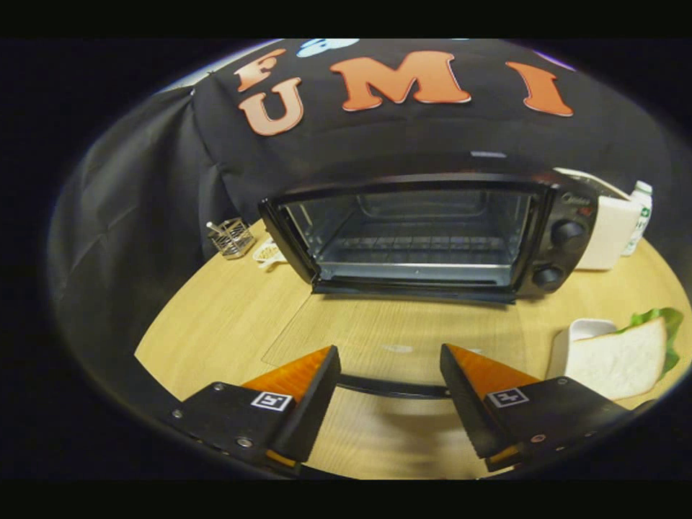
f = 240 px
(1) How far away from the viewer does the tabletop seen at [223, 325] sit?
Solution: 17.0 in.
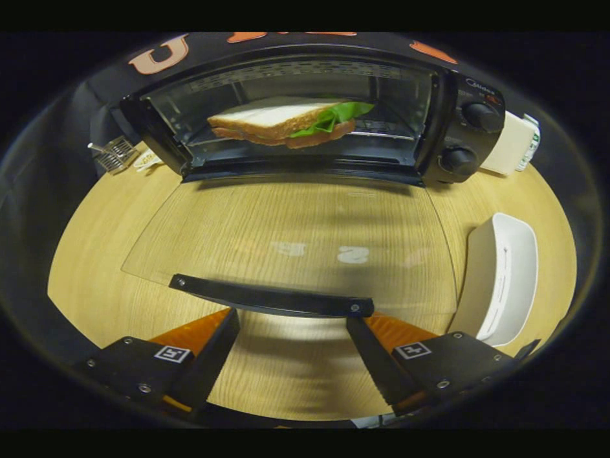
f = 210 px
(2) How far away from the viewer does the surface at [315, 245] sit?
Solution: 7.8 in.
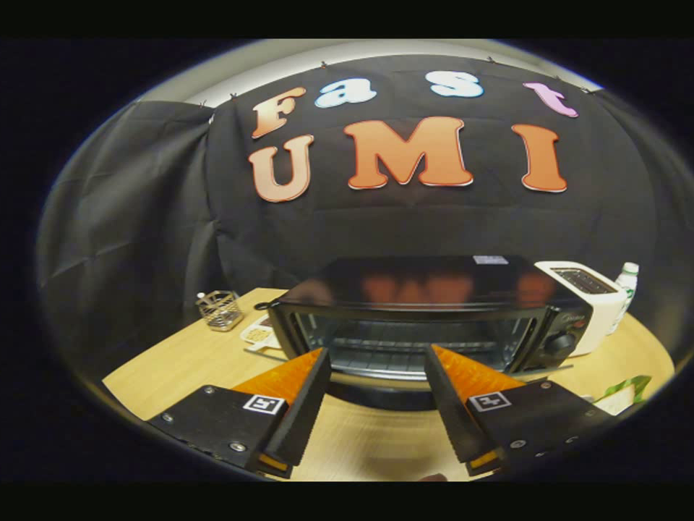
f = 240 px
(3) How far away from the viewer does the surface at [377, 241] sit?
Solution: 27.2 in.
